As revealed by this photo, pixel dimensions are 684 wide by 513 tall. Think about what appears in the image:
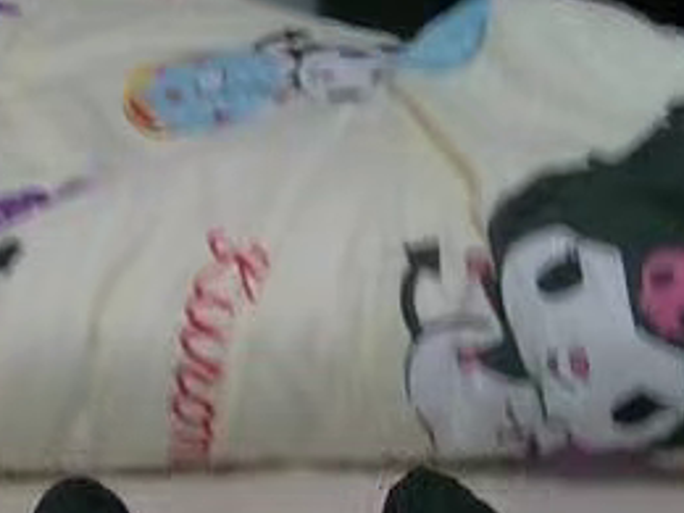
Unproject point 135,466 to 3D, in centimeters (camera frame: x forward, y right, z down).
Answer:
(53.7, -10.5, 10.7)

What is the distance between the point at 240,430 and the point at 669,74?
291mm

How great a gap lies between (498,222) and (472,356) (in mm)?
64

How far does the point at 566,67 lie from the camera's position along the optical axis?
62.7 centimetres

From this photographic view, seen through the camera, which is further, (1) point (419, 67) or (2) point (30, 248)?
(1) point (419, 67)

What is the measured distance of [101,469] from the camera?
0.54 meters

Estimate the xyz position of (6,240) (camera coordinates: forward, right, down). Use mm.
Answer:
(530, -169, -9)

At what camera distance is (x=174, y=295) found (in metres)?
0.51

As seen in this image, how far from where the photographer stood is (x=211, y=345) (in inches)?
19.86

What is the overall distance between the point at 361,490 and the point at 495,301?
0.11 m

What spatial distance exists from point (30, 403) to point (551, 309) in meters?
0.25

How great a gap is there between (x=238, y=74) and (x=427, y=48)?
0.16 m

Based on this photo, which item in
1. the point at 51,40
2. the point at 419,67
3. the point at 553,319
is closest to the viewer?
the point at 553,319

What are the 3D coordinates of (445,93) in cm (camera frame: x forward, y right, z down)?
(64.0, 5.7, -9.1)

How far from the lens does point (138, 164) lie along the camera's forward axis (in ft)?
2.31

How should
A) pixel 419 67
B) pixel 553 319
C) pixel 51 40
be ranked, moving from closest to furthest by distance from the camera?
pixel 553 319, pixel 419 67, pixel 51 40

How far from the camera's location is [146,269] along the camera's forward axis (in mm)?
518

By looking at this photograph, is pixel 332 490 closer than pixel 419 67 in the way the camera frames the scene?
Yes

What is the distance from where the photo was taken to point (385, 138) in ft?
1.97

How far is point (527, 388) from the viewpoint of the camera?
493mm

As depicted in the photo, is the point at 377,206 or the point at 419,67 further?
the point at 419,67

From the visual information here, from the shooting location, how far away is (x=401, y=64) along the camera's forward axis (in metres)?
0.69

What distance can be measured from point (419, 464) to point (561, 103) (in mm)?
209
